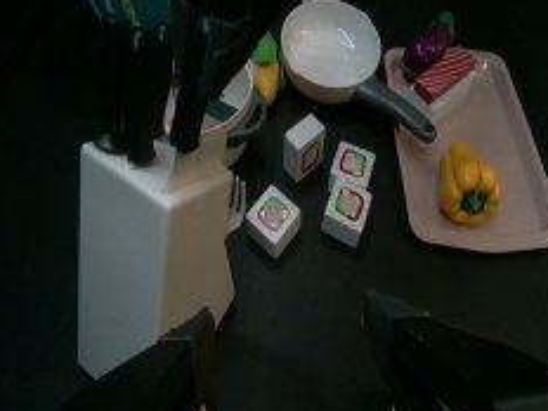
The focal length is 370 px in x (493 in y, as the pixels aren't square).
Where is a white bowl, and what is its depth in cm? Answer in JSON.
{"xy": [334, 46], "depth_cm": 45.6}
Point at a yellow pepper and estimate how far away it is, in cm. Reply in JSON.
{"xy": [468, 183], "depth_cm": 32.6}
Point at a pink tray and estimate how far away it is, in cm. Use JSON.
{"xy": [518, 192], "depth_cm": 38.0}
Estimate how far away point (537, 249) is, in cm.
34.0
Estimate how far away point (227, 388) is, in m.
0.289
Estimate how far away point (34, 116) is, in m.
0.403
